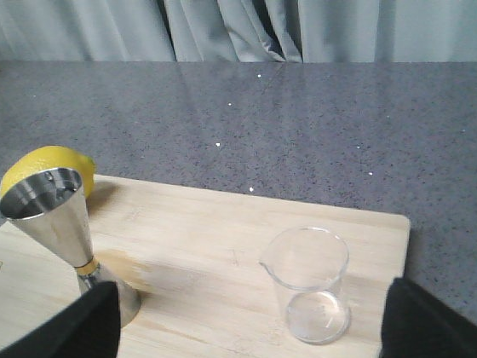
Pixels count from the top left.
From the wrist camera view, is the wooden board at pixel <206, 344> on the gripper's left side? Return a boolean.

True

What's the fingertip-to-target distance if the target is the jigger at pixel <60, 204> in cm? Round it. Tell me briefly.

Something like 17 centimeters.

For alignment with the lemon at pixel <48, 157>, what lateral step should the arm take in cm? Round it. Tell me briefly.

Around 19 centimeters left.

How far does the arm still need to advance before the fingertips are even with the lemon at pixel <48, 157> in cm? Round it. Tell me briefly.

Approximately 28 centimeters.

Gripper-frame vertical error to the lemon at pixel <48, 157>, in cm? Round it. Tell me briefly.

Go 3 centimeters down.

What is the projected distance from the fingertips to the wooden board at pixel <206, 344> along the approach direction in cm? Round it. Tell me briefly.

About 13 centimeters, forward only.

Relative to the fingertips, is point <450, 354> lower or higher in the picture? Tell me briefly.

In the picture, point <450, 354> appears lower than the fingertips.

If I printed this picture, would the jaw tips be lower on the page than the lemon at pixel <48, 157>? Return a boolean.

True.

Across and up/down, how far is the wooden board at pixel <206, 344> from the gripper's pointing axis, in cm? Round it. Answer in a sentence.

It's 3 centimeters left and 12 centimeters down in the gripper's frame.

